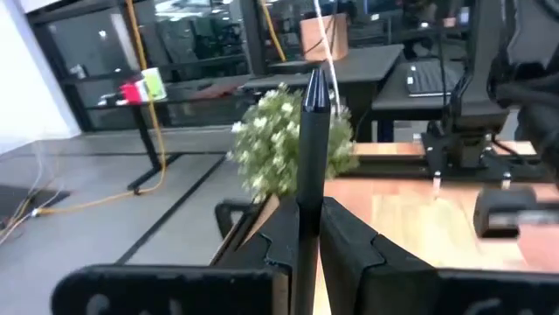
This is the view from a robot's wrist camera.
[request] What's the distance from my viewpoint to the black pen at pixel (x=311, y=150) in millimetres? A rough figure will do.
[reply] 88 millimetres
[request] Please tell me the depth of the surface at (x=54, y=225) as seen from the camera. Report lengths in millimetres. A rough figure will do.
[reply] 2100 millimetres
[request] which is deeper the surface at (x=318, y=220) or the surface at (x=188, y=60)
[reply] the surface at (x=188, y=60)
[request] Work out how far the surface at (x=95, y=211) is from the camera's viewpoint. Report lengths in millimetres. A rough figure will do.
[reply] 2200 millimetres
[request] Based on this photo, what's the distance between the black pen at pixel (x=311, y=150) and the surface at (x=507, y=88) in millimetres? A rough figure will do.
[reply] 318 millimetres
